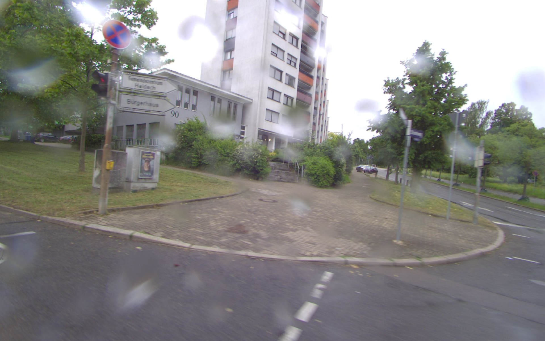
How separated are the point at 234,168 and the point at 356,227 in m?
12.6

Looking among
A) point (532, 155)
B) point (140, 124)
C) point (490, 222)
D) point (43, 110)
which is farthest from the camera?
point (140, 124)

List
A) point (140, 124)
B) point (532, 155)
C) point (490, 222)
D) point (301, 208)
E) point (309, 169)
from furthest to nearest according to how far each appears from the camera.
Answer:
point (140, 124) → point (532, 155) → point (309, 169) → point (490, 222) → point (301, 208)

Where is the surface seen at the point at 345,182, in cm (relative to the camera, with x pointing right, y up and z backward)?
(545, -34, -2130)

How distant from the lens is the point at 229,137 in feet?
74.8

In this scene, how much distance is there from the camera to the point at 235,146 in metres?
19.9

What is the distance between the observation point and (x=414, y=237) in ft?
26.2

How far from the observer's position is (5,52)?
29.2 feet

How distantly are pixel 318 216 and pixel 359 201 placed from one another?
6.13 metres

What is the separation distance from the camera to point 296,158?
21.3 m

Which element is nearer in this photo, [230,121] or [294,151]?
[294,151]

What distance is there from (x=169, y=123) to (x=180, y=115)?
4.87 feet

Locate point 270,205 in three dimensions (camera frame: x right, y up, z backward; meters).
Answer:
(-0.12, -0.96, -10.09)

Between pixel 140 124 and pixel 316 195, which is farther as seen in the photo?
pixel 140 124

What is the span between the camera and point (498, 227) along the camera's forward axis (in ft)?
37.8

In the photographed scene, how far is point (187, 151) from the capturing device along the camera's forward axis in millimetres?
22261

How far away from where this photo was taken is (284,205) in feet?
34.7

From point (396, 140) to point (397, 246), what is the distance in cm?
1580

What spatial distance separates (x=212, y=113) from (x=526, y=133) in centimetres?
2949

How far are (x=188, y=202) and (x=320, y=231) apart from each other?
170 inches

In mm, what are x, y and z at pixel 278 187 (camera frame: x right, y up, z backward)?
(307, -538, -16932)

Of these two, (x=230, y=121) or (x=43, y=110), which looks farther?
(x=230, y=121)

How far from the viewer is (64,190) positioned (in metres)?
8.30
